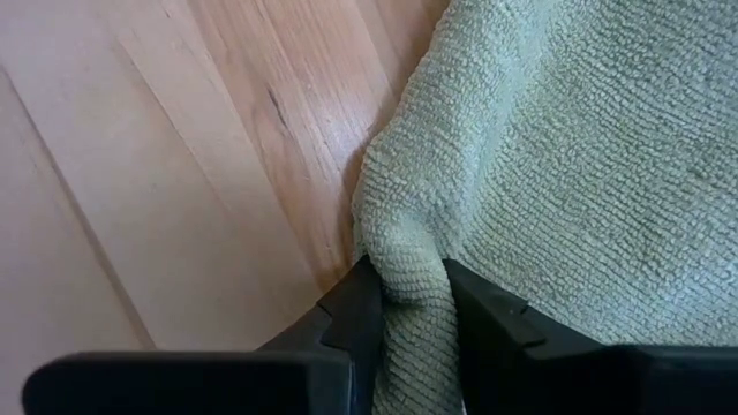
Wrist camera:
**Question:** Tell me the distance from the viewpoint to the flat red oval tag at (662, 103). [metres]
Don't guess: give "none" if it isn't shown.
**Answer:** none

**Question:** In the actual world, the cloth at (411, 293) is how far from the spot at (586, 223)? [metres]
Don't guess: give "none" if it isn't shown.
**Answer:** 0.057

**Question:** Estimate how far the spot at (76, 77) lies from the spot at (419, 293) in the physical scene. [metres]
**Answer:** 0.096

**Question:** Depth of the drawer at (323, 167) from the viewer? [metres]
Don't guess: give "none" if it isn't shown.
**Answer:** none

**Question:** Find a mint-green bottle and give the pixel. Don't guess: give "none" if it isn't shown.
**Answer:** none

